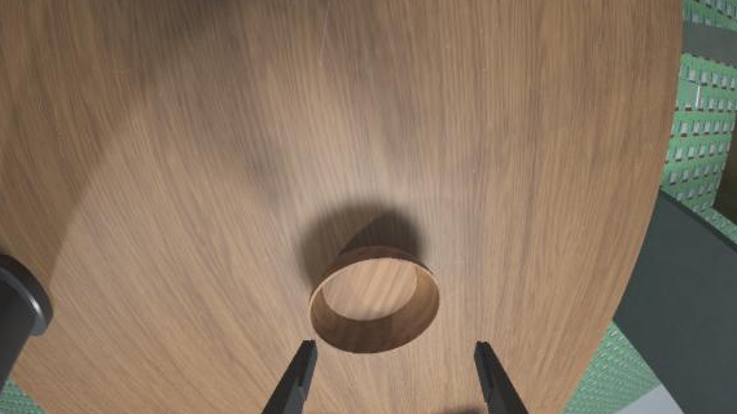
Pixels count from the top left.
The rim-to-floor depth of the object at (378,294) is 27 millimetres.
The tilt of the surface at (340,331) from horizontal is 69°.
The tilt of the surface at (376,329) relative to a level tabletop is 63°.
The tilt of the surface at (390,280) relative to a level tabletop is 0°.
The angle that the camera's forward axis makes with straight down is 29°.
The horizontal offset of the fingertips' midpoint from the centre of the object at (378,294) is 29 millimetres.
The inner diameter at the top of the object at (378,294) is 89 millimetres.
